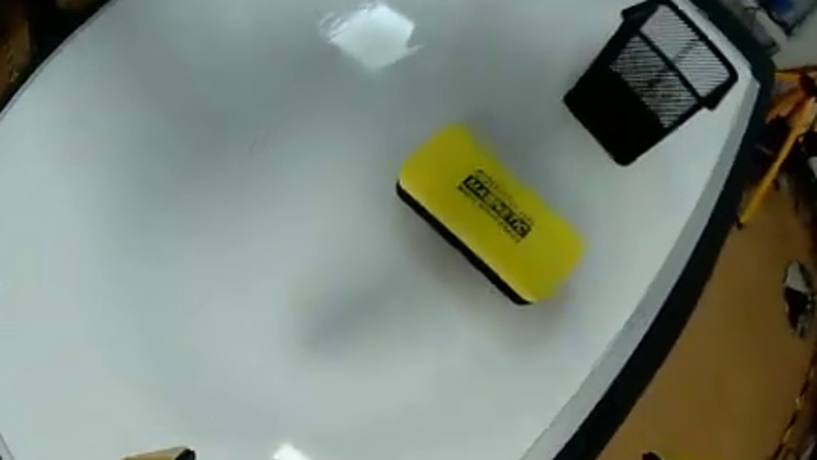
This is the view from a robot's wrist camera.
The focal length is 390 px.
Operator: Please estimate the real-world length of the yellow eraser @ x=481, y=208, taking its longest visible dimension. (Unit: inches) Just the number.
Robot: 4.2
